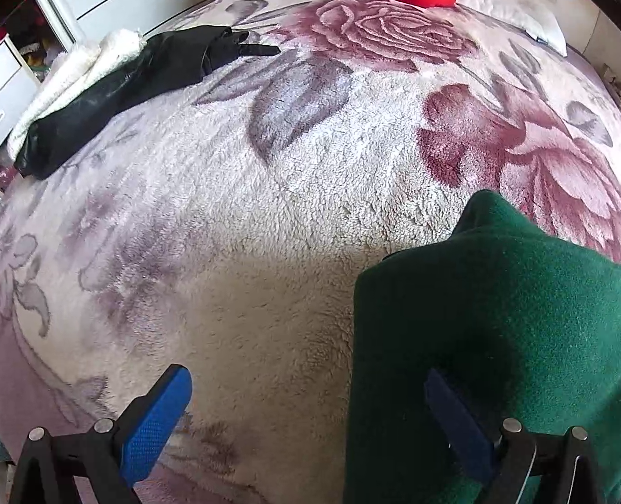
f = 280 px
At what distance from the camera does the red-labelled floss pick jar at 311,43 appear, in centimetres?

red-labelled floss pick jar not found

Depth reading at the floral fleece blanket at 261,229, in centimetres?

22.5 centimeters

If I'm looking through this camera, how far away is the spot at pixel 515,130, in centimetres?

28.0 centimeters

